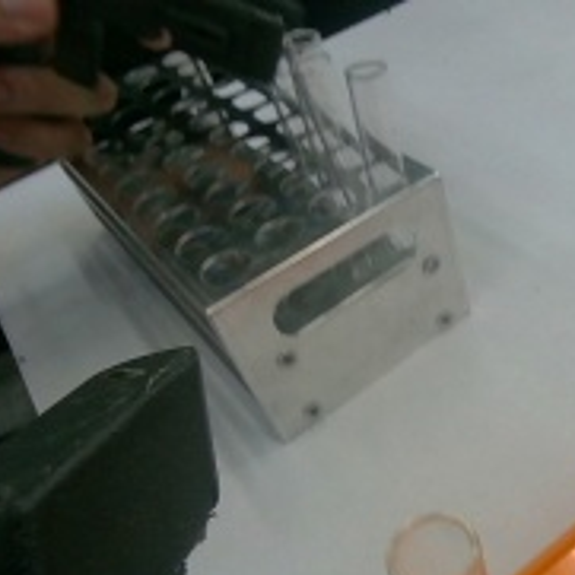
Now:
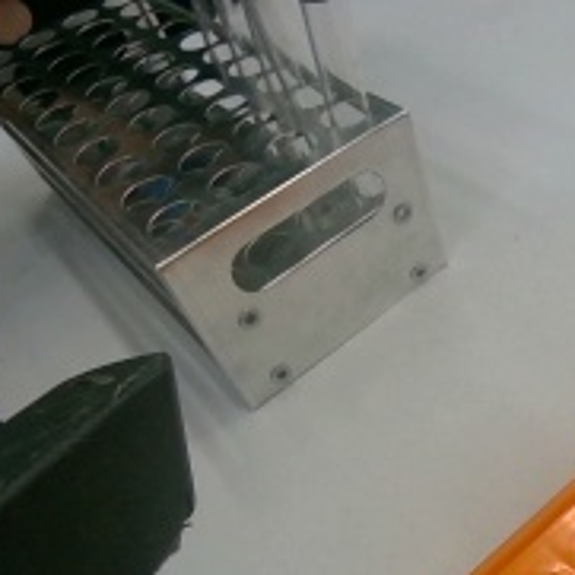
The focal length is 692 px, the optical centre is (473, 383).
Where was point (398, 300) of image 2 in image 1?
[424, 344]
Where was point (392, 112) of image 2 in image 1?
[425, 175]
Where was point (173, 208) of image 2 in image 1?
[223, 256]
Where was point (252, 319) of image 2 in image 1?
[289, 359]
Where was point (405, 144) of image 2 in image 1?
[436, 203]
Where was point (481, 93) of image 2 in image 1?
[508, 152]
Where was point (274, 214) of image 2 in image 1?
[315, 265]
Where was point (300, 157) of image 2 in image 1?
[339, 212]
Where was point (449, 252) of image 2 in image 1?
[473, 301]
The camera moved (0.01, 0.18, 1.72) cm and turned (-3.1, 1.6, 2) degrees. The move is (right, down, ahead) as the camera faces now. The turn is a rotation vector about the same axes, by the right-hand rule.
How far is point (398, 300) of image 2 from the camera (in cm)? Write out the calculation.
Same point in image 1: (424, 344)
Lens distortion: small
With the camera's turn undone = (424, 344) rotated by (3.1, -1.6, -2) degrees = (402, 308)
Parallax in y = 308 − 300 = 8 px, too small to triangulate
Depth ≈ 28.6 cm
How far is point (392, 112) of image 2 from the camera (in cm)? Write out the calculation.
Same point in image 1: (425, 175)
Lens distortion: small
With the camera's turn undone = (425, 175) rotated by (3.1, -1.6, -2) degrees = (396, 135)
Parallax in y = 135 − 112 = 23 px
Pixels from centre = 135 − 383 = -248 px
Depth = (focal length × move down − pixels from centre × move ahead) ÷ parallax = (692 × 0.18 − (-248) × 1.72) ÷ 23 = (124.56 − (-426.56)) ÷ 23 = 551.12 ÷ 23 = 24.0 cm
